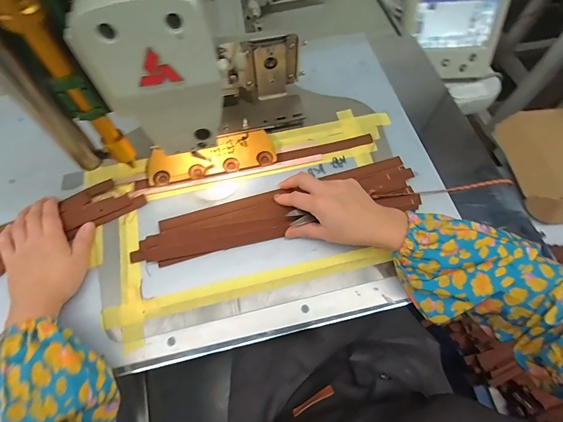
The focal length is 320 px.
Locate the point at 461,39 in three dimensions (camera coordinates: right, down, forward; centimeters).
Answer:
(36.8, -35.2, 65.4)

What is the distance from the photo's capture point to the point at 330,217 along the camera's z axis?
37.8cm

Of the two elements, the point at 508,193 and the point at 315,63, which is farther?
the point at 315,63

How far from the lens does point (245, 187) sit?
451 mm

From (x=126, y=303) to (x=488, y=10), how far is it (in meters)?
0.81

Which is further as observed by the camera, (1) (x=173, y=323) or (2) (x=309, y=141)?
(2) (x=309, y=141)

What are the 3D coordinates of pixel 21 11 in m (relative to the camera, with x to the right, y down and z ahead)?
(-0.191, -0.147, 0.235)

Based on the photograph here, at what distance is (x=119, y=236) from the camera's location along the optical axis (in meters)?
0.42

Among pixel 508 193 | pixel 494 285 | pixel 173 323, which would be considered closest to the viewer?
pixel 494 285

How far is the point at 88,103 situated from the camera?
1.042 ft

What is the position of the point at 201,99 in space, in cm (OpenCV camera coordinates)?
(-7.9, -11.0, 31.6)

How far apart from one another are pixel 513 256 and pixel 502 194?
0.15 meters

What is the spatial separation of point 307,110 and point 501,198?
12.14 inches

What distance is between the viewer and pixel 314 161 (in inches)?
18.64

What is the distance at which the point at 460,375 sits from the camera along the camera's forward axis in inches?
26.42

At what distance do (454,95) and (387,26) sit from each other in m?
0.22

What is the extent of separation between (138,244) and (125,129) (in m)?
0.14

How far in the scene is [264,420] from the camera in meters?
0.51

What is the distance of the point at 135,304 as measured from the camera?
15.11 inches

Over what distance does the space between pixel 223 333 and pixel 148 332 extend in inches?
3.41

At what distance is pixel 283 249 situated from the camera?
0.42 meters

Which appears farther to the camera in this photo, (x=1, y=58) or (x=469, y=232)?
(x=469, y=232)

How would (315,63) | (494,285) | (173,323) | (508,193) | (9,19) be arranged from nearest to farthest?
(9,19) → (494,285) → (173,323) → (508,193) → (315,63)
